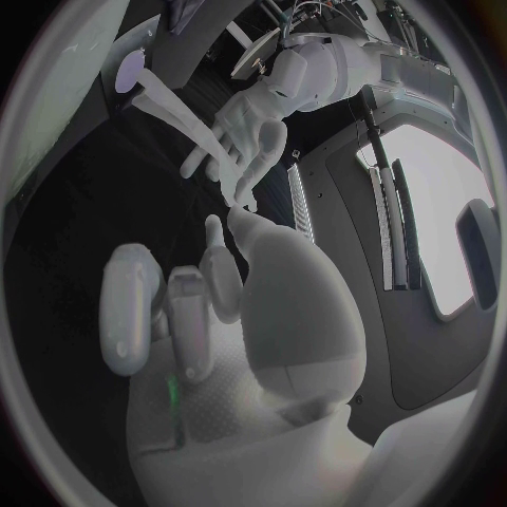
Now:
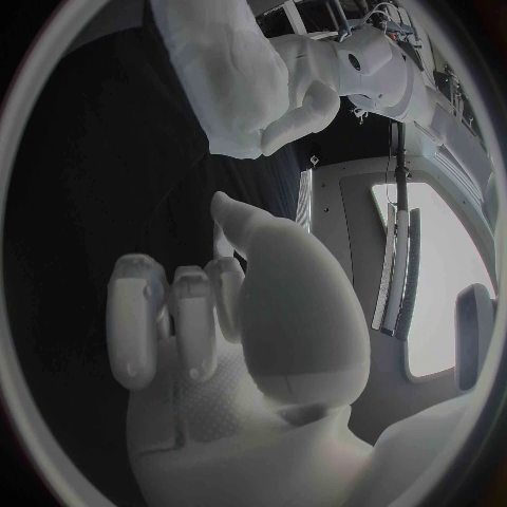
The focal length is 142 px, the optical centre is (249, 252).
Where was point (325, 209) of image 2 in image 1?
[319, 195]
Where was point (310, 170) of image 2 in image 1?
[294, 165]
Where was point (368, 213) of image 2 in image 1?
[359, 180]
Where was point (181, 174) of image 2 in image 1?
[179, 225]
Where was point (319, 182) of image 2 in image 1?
[306, 172]
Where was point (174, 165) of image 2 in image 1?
[171, 219]
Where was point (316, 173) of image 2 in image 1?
[301, 165]
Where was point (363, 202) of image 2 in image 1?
[352, 171]
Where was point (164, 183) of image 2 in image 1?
[167, 239]
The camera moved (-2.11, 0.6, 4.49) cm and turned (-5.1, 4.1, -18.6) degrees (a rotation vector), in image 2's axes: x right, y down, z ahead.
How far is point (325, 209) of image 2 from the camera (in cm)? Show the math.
Same point in image 1: (319, 195)
Lens distortion: too large to triangulate
Estimated depth ≈ 170.7 cm
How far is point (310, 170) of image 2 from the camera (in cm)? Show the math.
Same point in image 1: (294, 165)
Lens distortion: too large to triangulate
Estimated depth ≈ 227.8 cm
